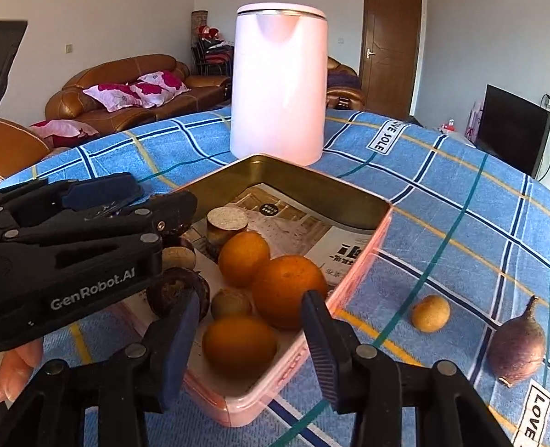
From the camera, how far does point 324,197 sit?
0.266 m

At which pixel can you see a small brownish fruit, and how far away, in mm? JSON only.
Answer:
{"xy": [231, 303], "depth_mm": 162}

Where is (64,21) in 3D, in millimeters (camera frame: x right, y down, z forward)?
(-1927, -1939, 1568)

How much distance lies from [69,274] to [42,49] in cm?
289.2

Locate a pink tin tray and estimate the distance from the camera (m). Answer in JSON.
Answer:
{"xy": [364, 257], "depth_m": 0.171}

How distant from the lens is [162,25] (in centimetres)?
292.4

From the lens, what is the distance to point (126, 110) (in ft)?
5.865

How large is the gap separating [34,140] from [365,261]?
1218 mm

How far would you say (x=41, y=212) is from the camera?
122 mm

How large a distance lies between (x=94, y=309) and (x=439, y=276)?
0.252m

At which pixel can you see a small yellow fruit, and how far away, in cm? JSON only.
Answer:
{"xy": [431, 313], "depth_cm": 16.7}

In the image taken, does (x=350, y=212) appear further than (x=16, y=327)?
Yes

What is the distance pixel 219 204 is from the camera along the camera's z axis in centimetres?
27.1

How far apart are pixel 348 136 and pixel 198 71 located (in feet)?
12.722

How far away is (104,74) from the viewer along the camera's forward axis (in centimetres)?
201.7

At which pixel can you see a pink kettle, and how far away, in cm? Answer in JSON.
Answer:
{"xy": [278, 84], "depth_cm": 31.6}

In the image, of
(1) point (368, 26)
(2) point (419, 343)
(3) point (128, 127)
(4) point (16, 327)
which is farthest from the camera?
(1) point (368, 26)

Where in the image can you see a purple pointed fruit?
[517,344]

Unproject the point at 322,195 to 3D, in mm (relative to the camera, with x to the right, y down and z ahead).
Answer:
(46, -27, 264)

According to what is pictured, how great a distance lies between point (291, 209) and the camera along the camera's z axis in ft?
0.927

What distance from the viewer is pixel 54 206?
133 millimetres

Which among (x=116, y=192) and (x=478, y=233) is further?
(x=478, y=233)
